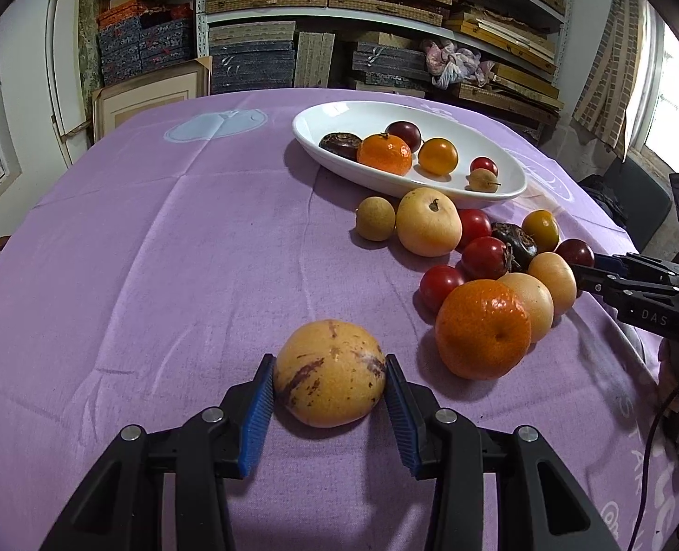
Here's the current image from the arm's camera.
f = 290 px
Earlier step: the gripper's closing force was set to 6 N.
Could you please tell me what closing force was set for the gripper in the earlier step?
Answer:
6 N
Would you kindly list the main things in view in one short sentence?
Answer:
There are gripper jaws, assorted fruits and vegetables, a white oval dish, a purple tablecloth, shelves of stacked items and a curtain.
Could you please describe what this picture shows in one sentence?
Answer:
A black gripper holds a round, yellowish fruit or vegetable with dark streaks over a table with a purple cloth, with more produce and a white dish behind it.
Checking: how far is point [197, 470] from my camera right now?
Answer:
4.9 cm
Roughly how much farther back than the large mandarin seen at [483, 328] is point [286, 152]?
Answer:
17.2 cm
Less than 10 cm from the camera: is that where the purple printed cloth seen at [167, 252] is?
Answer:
nope
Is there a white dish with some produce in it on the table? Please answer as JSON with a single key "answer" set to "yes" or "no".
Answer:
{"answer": "yes"}
